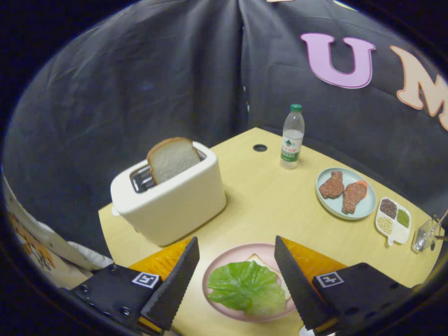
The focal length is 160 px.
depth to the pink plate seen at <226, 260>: 261 mm
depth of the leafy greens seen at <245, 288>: 203 mm
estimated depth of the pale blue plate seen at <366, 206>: 309 mm
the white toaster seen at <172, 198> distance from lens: 256 mm
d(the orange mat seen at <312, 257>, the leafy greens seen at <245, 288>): 208 mm
